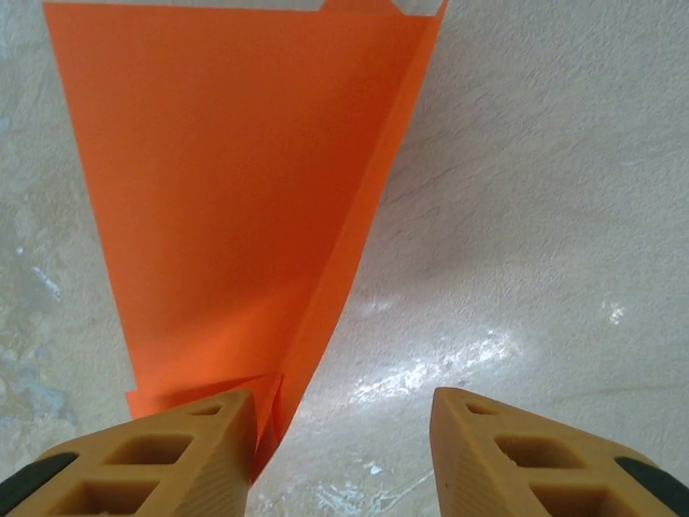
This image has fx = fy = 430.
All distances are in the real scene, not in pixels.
1. What's the as-the-crow-flies distance from the point at (162, 281) to the point at (458, 445)? A rough figure will do.
94mm
2. Looking at this photo, would you say the point at (308, 143) is nearer to the camera than the point at (458, 445)? Return a boolean.
false
3. Does the point at (162, 281) appear closer to the camera than the point at (537, 456) in this picture? Return a boolean.
false
4. What's the depth to the point at (574, 304)? A rough figure will do.
122mm
5. Is distance camera to the point at (80, 116) smaller than 86mm? Return a boolean.
false
6. From the camera, how far is the point at (97, 209)? A rough figure will do.
123mm
7. how far apart the point at (574, 304) and the point at (308, 143)
A rough figure will do.
88mm
